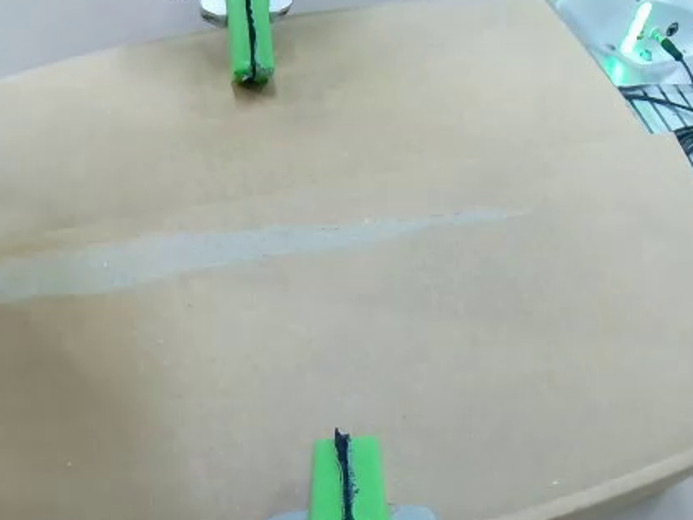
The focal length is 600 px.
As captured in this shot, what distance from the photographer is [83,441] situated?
151 millimetres

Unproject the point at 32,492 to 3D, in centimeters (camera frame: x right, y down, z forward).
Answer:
(-8.8, 6.5, 14.3)

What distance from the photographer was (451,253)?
0.637 ft

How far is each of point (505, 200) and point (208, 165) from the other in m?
0.111

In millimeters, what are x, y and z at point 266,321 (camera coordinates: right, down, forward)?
(-24, 18, 180)

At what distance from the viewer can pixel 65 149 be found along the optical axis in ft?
0.753

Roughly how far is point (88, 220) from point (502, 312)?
0.151m

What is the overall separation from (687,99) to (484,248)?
61.2cm

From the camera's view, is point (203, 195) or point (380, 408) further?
point (203, 195)

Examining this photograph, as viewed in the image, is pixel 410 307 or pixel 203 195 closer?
pixel 410 307

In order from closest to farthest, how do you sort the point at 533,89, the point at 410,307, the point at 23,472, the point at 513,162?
the point at 23,472 < the point at 410,307 < the point at 513,162 < the point at 533,89

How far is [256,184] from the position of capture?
0.719 feet

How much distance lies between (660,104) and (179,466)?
68.5 centimetres

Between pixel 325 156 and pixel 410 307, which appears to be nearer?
pixel 410 307

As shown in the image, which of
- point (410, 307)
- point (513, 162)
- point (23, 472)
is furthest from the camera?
point (513, 162)

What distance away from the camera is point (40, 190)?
0.715ft

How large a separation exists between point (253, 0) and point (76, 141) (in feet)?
0.309

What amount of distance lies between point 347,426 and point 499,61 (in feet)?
0.606

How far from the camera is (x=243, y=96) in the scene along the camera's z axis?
0.805 ft

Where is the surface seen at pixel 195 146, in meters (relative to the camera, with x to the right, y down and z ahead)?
(-0.059, -0.046, 0.230)

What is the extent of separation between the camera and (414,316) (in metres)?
0.184

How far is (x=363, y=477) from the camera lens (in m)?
0.125

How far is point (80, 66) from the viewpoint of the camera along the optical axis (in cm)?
25.9
